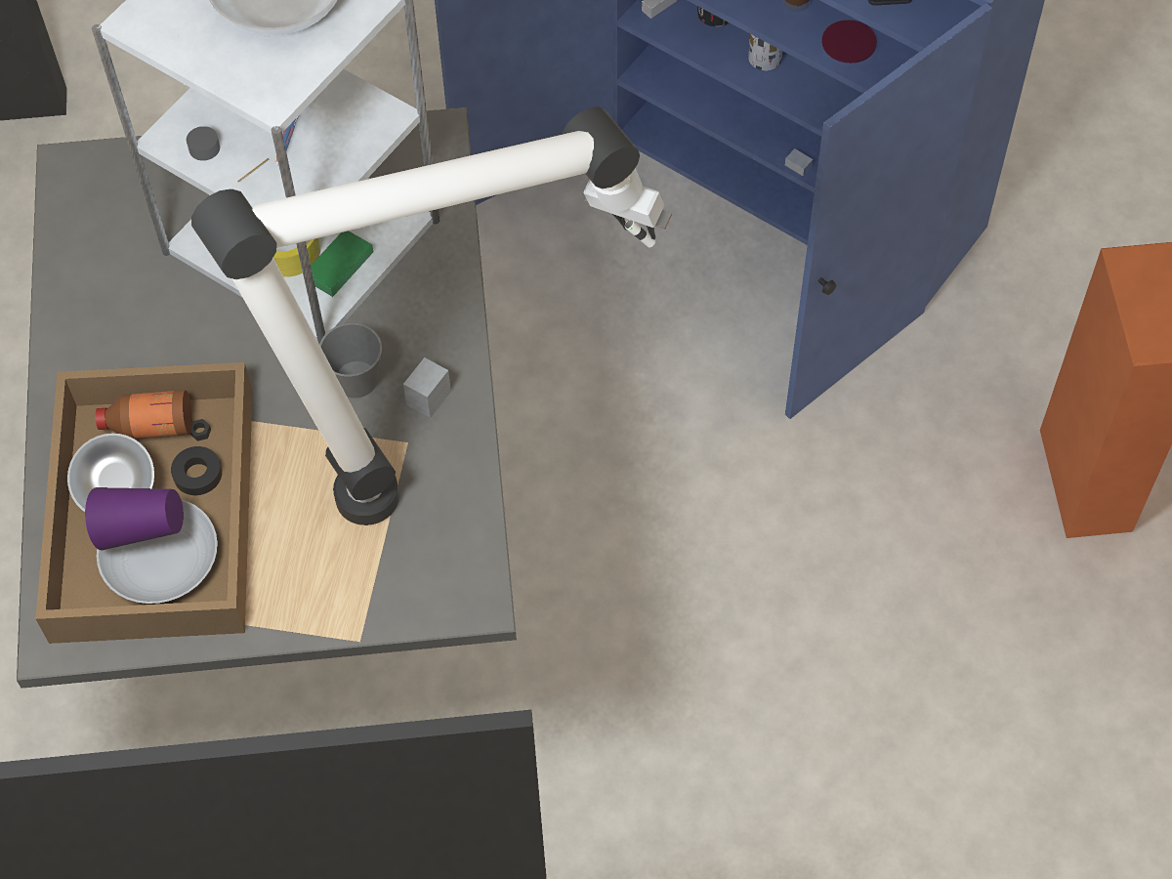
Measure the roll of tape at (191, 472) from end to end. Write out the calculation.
Real span ≈ 6.6 cm
Edges: (173, 478), (219, 463)
Span in pixels = √((219 − 173)² + (478 − 463)²) = 48 px
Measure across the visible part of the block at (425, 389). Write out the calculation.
Real span ≈ 7.3 cm
Edges: (411, 407), (443, 367)
Span in pixels = √((443 − 411)² + (407 − 367)²) = 51 px
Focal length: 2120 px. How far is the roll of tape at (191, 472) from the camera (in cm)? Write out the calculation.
Depth = focal length × real span / span in pixels = 2120 × 6.6 / 48 = 291.5 cm
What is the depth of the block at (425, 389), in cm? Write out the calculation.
Depth = focal length × real span / span in pixels = 2120 × 7.3 / 51 = 303.5 cm
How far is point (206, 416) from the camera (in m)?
2.98
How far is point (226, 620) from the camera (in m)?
2.78
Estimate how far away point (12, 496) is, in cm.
393.8
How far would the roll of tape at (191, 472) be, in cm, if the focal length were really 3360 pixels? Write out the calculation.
Depth = focal length × real span / span in pixels = 3360 × 6.6 / 48 = 462.0 cm
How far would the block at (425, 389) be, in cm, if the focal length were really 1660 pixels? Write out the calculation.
Depth = focal length × real span / span in pixels = 1660 × 7.3 / 51 = 237.6 cm
